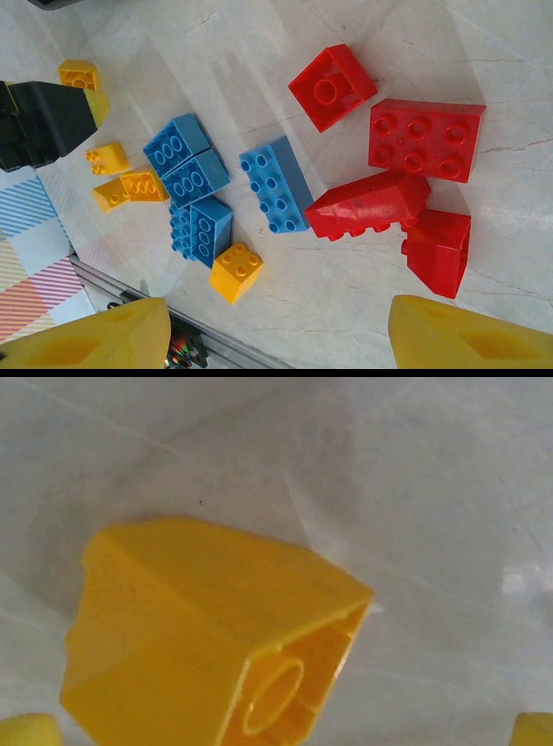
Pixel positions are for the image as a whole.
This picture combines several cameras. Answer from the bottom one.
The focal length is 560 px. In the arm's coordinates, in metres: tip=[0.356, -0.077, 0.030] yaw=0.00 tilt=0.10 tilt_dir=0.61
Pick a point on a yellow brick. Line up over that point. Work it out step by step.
Yellow brick: pixel (208, 666)
Going straight down, the gripper lands at: (285, 743)
Error right in the image ≈ -0.011 m
Error up in the image ≈ 0.029 m
Image right, in the arm's axes = (cos(yaw), sin(yaw)) = (cos(0.00), sin(0.00)) = (1.000, 0.000)
Image up, in the arm's axes = (-sin(yaw), cos(yaw)) = (0.000, 1.000)
Move = error right * image right + error up * image up = -0.011 * (1.000, 0.000) + 0.029 * (0.000, 1.000) = (-0.011, 0.029) m
New position = tip + move = (0.356, -0.077) + (-0.011, 0.029) = (0.345, -0.048) m
Length of the move = sqrt((-0.011)^2 + 0.029^2) = 0.031 m
Already lined up (within 0.02 m)? 0.031 >= 0.02, so no
